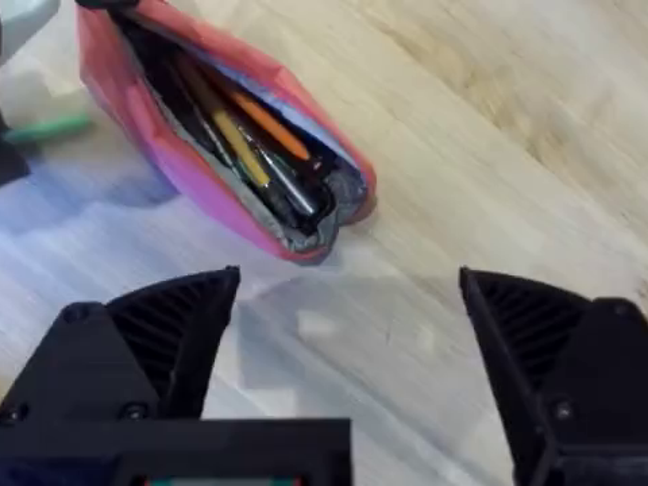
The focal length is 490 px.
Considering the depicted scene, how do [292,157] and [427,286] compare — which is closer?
[292,157]

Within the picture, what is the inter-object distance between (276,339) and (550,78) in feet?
0.982

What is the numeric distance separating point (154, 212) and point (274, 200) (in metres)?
0.102

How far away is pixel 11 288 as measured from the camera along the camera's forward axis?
368 millimetres

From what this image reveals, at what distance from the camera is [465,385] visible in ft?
1.245

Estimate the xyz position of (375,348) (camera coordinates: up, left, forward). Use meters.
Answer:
(-0.081, -0.040, 0.377)

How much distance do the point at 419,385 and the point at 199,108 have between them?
0.259 metres

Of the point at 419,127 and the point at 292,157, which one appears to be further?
the point at 419,127

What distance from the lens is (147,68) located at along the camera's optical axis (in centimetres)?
32.5

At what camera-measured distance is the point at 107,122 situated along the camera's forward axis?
1.225 feet

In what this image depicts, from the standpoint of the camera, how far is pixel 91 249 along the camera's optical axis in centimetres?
37.1

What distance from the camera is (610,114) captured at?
0.390m

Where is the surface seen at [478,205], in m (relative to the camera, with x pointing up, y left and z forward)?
(0.029, -0.122, 0.383)

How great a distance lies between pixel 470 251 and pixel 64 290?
12.03 inches

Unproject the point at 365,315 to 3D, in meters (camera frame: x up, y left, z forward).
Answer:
(-0.055, -0.032, 0.378)

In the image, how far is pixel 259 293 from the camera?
1.230ft

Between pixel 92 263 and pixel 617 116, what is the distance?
1.396 feet

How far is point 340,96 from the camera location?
38.1cm

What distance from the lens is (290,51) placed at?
1.248 feet

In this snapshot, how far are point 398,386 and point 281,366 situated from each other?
0.091 m
